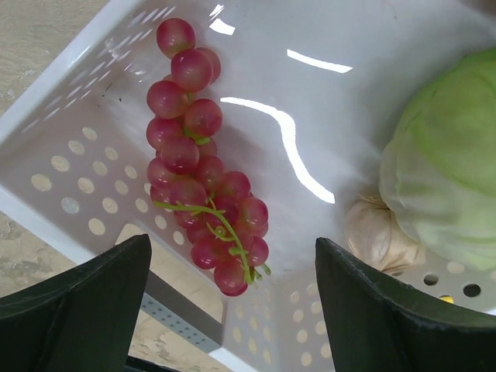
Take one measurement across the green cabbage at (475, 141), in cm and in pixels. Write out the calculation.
Physical size ≈ 9.7 cm
Endpoints: (475, 53), (475, 268)
Size in the image = 268 − 53 = 215 px
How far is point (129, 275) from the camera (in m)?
0.12
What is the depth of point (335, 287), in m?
0.11
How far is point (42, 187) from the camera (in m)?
0.14
